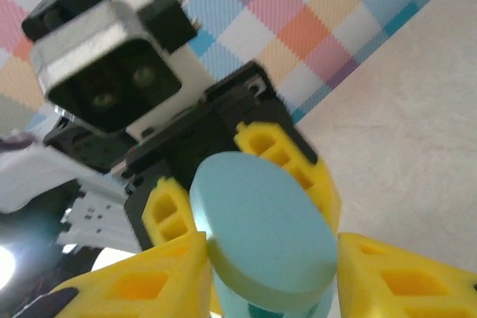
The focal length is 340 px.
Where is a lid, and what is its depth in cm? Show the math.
Pixel: (264, 217)
Edges: (208, 157), (312, 306)
Size in pixels = √((312 − 208)² + (306 − 157)²) = 182 px
Real size ≈ 5.7 cm
Distance = focal length × real size / size in pixels = 340 × 5.7 / 182 = 10.6 cm
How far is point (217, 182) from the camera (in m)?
0.108
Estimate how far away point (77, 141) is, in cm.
24.8
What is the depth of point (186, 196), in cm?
14.8
